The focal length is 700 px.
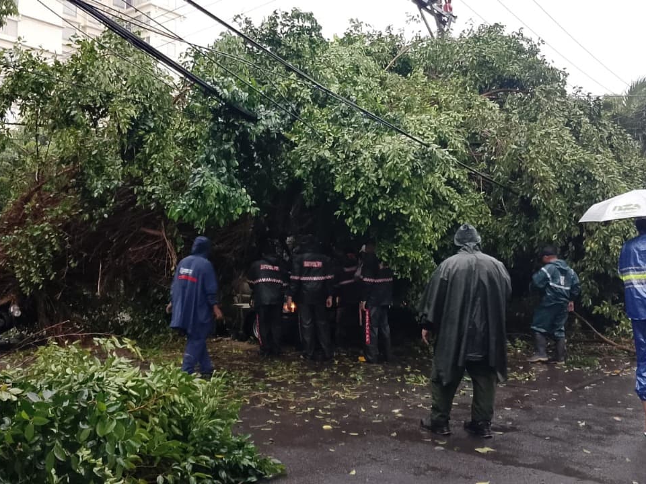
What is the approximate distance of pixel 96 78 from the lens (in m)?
9.05

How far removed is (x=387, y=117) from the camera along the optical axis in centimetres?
992

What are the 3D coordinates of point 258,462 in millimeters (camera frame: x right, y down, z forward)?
(-466, 1580, 4993)

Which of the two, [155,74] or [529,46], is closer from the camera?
[155,74]

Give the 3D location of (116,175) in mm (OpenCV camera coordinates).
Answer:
(-2849, -926, 9510)

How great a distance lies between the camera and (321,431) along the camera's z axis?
20.8 ft

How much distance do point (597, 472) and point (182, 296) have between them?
475 cm

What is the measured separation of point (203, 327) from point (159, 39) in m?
42.8

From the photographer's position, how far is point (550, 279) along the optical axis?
10.1 metres

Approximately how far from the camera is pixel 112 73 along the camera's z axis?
29.9 feet

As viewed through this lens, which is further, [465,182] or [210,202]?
[465,182]

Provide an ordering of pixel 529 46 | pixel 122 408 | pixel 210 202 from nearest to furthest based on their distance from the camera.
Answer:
1. pixel 122 408
2. pixel 210 202
3. pixel 529 46

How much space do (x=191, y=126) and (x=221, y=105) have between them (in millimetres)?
719

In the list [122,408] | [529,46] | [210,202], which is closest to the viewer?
[122,408]

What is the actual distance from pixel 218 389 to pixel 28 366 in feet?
4.48

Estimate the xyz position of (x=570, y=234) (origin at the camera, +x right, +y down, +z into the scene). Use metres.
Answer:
(3.79, -0.11, 10.96)

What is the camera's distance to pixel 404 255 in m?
9.30

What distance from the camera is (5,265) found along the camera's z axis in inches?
414

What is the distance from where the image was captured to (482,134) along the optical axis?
1141 cm

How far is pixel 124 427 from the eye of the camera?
12.6ft

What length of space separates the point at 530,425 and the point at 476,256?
5.77 ft

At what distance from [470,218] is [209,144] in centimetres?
388
